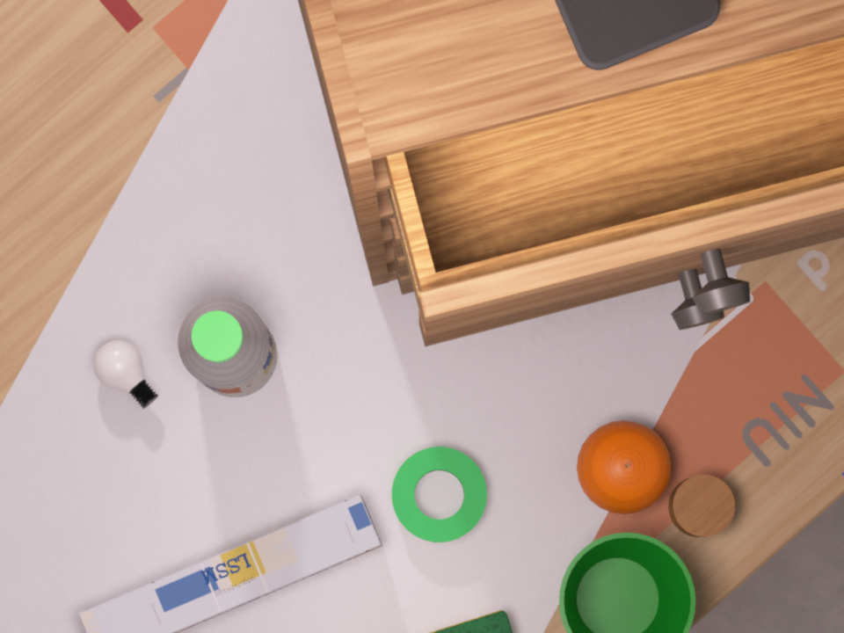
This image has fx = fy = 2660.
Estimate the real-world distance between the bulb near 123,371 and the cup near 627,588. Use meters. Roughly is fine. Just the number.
0.4
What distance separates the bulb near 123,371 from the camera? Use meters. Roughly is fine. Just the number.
1.7
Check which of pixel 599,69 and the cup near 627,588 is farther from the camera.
cup near 627,588
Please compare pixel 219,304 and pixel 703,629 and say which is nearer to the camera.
pixel 219,304
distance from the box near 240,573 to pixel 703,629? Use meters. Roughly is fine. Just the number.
1.0
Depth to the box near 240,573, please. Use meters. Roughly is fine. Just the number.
1.7
